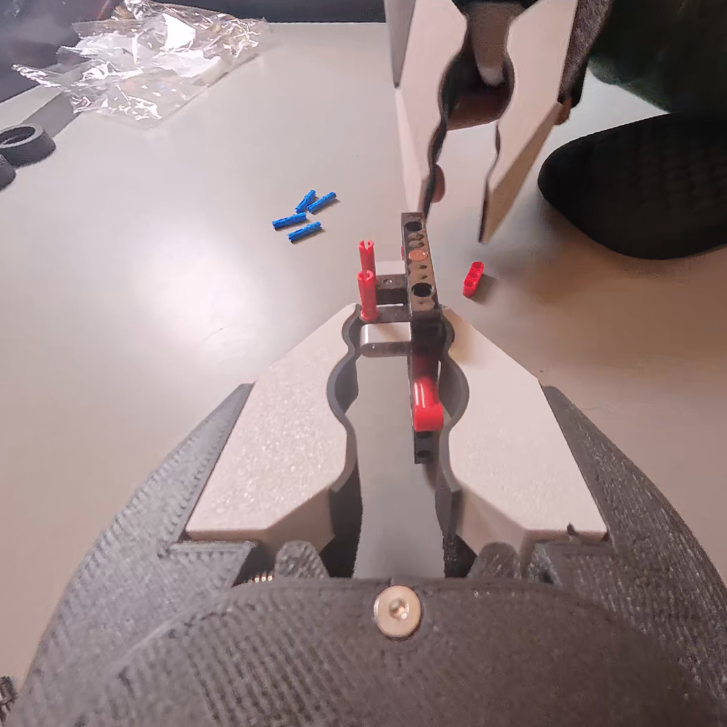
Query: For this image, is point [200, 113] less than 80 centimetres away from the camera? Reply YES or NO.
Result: YES
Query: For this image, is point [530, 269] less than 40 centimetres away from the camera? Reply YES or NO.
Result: YES
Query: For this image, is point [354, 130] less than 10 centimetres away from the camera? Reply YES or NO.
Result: NO
